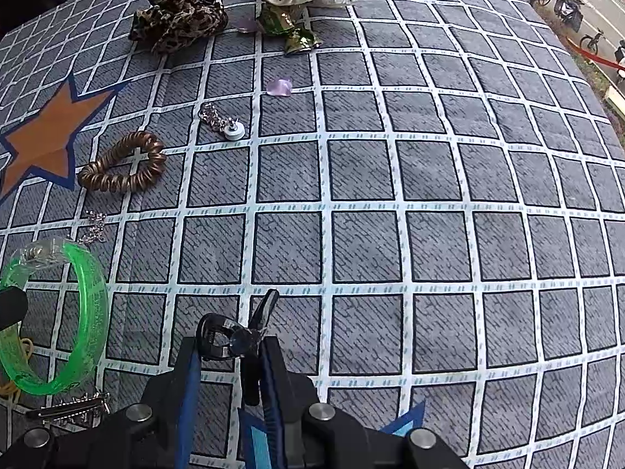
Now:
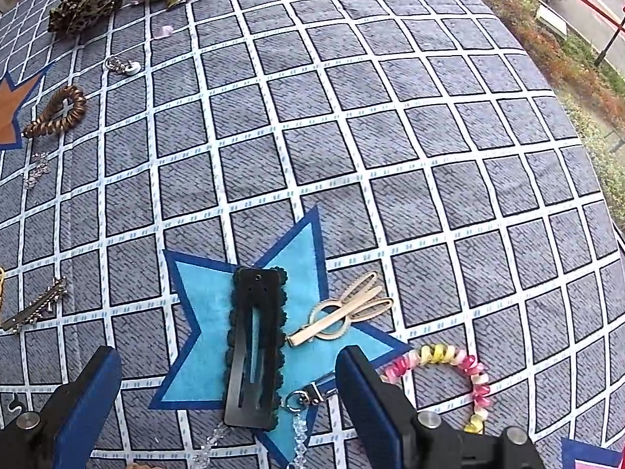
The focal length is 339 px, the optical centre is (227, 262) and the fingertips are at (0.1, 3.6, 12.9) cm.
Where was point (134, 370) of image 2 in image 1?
out of view
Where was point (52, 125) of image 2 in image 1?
[116, 182]
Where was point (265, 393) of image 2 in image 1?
out of view
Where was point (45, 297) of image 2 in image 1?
[81, 405]
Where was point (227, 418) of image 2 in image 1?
out of view
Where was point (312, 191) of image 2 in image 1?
[426, 383]
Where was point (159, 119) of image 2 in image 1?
[262, 224]
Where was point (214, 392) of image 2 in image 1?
out of view
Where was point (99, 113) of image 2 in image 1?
[181, 183]
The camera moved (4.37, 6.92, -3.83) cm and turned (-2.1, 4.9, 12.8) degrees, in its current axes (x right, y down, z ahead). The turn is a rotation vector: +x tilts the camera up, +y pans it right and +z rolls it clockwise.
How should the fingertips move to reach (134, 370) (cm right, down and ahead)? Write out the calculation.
Same point in image 1: out of view, so can't triangulate
Estimated depth ~ 18.2 cm
Right of the camera ~ -5.3 cm
Down from the camera ~ 6.2 cm
Offset = (right, down, depth) - fingertips = (-5.3, 6.2, 18.2) - (0.1, 3.6, 12.9) = (-5.4, 2.6, 5.3) cm
Is that point where the fingertips would close? no
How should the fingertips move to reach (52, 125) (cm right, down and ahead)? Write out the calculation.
Same point in image 1: (116, 182)
Lens distortion: too large to triangulate
Estimated depth ~ 22.4 cm
Right of the camera ~ -13.7 cm
Down from the camera ~ -10.7 cm
Offset = (right, down, depth) - fingertips = (-13.7, -10.7, 22.4) - (0.1, 3.6, 12.9) = (-13.8, -14.3, 9.5) cm
Is that point where the fingertips would close? no
